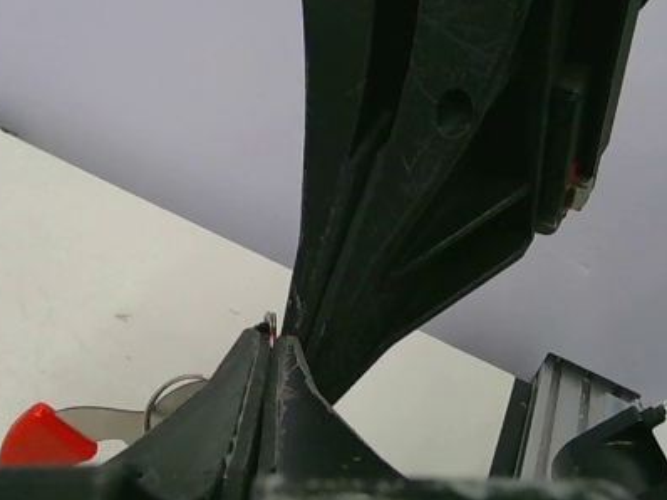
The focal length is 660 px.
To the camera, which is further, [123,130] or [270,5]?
[123,130]

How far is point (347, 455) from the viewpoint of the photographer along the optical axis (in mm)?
80

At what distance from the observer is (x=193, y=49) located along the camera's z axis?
69.0cm

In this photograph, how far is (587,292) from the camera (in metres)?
0.63

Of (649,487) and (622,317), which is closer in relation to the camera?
(649,487)

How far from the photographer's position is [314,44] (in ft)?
0.49

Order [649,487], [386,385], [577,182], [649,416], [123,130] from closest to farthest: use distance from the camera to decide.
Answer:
[577,182]
[649,487]
[649,416]
[386,385]
[123,130]

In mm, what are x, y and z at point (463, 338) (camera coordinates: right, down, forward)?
(135, 92, 695)

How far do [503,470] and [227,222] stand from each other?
0.40 metres

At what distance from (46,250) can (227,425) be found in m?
0.55

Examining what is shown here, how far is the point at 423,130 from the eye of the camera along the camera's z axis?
140 mm

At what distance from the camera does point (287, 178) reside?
27.66 inches

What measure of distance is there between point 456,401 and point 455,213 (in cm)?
44.2

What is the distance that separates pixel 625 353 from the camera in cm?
63.9

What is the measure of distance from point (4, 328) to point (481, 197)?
1.440 ft

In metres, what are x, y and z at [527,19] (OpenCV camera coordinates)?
(0.037, -0.044, 0.129)

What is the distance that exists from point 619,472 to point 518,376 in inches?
13.86

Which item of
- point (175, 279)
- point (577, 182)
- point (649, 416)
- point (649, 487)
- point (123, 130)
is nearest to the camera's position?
point (577, 182)

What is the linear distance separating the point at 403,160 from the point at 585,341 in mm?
566

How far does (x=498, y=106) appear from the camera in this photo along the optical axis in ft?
0.49

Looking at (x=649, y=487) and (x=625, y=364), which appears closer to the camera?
(x=649, y=487)

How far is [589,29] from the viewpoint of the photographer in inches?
5.78

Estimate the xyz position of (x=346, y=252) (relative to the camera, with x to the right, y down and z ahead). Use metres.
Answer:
(0.003, 0.001, 0.153)
